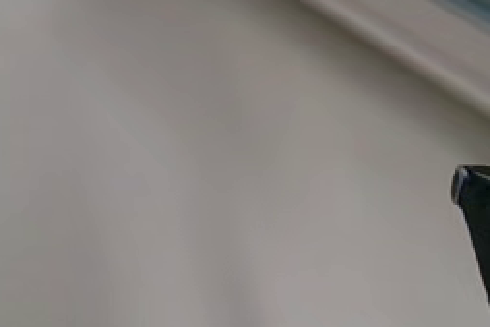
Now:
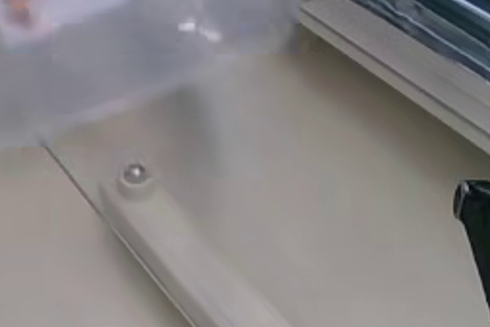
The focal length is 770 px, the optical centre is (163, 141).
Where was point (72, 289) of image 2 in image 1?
out of view
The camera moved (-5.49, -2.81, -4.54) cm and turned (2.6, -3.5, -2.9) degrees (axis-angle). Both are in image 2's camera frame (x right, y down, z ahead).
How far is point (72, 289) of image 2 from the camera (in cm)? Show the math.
Same point in image 1: out of view, so can't triangulate
Depth: about 29.3 cm
